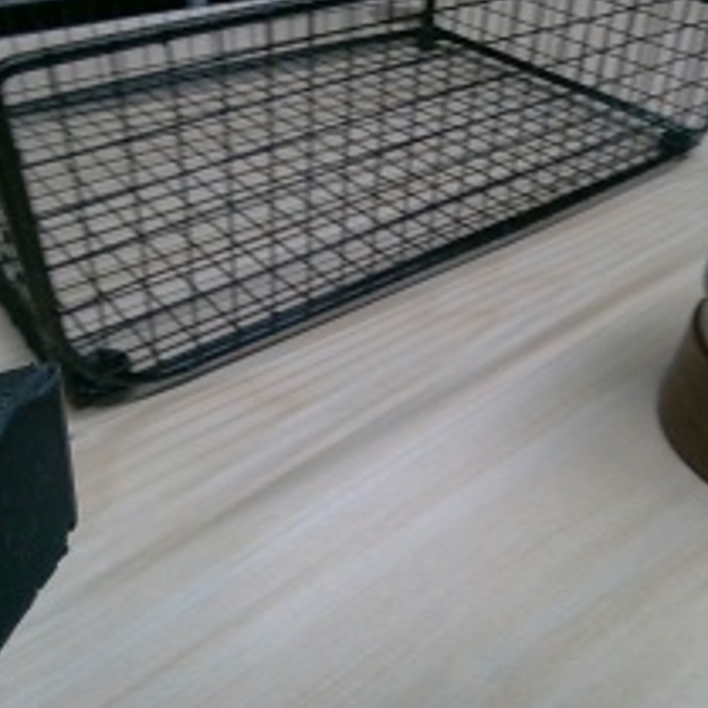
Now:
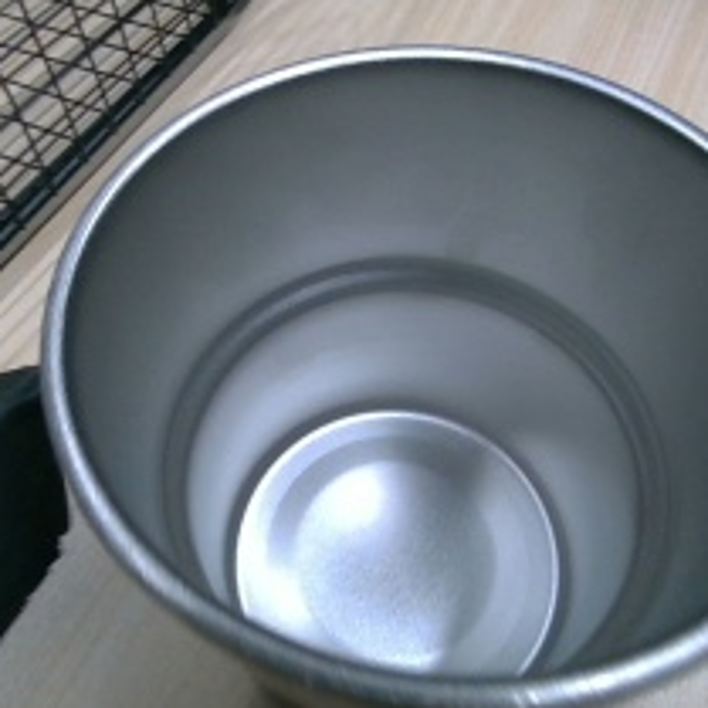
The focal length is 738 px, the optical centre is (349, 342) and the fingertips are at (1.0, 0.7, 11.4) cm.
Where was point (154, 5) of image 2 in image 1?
[614, 146]
